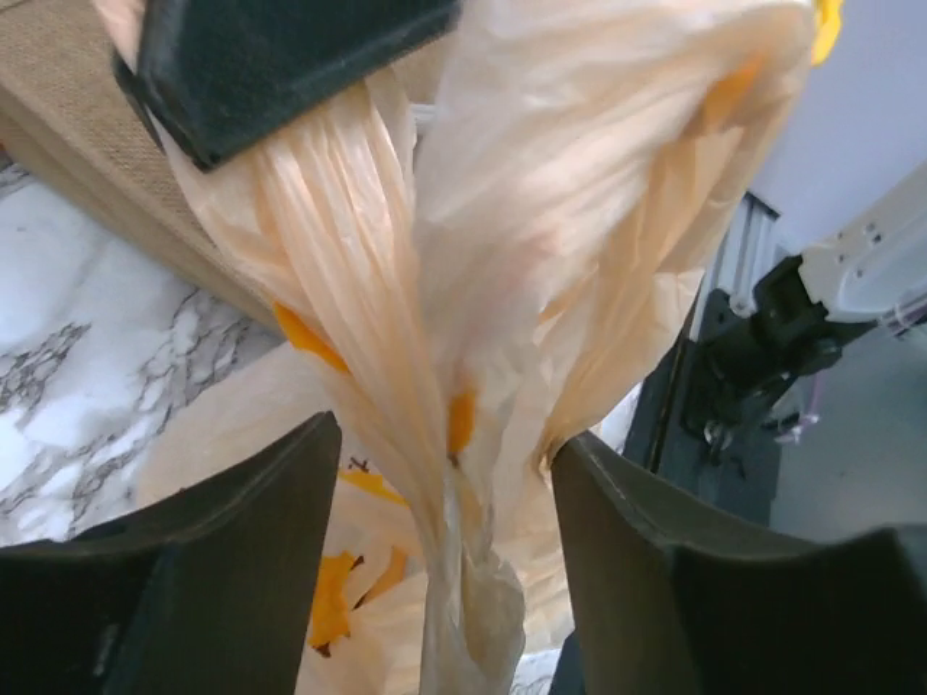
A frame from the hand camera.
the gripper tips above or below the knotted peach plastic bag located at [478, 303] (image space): Below.
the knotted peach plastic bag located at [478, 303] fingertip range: 6 cm.
